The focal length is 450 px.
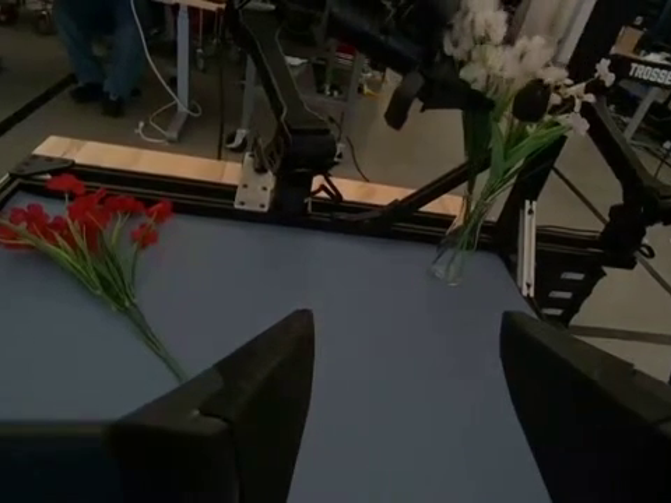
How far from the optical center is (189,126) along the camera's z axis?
3.002m

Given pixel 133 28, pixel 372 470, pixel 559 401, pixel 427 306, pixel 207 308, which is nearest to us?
pixel 559 401

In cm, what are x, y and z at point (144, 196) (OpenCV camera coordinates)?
(-27.8, -8.1, 68.7)

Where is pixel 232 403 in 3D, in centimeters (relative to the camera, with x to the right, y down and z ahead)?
(-1.4, 2.1, 6.3)

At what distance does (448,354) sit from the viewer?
550 mm

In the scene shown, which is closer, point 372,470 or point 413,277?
point 372,470

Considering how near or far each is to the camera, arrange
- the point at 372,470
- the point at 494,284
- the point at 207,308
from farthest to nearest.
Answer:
the point at 494,284
the point at 207,308
the point at 372,470

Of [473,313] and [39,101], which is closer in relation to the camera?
[473,313]

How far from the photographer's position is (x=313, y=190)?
0.766 m

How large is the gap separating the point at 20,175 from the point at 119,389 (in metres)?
0.394

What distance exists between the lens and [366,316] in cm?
57.9

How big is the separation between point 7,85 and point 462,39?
3.415 metres

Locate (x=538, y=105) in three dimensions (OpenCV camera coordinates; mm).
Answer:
(227, -163, 488)

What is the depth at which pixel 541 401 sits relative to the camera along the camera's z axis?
0.273ft

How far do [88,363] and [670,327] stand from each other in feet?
8.579

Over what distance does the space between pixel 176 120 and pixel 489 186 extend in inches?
108.07

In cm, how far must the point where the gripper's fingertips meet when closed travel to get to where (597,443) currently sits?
4.8

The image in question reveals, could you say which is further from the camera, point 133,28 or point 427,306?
point 133,28

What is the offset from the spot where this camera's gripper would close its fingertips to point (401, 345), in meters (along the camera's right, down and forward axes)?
(0.063, 0.095, 0.440)

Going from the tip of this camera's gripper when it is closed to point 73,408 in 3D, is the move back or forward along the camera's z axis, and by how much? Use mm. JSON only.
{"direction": "forward", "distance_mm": 309}

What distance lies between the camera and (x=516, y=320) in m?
0.096

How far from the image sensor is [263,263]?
24.83 inches

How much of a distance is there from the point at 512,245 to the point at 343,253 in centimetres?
28.8

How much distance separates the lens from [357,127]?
3399 millimetres

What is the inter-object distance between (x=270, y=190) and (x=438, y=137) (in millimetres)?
3083

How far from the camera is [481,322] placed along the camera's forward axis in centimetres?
60.8

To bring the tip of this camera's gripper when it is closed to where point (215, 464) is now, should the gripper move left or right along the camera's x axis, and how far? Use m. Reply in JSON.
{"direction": "left", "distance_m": 0.033}
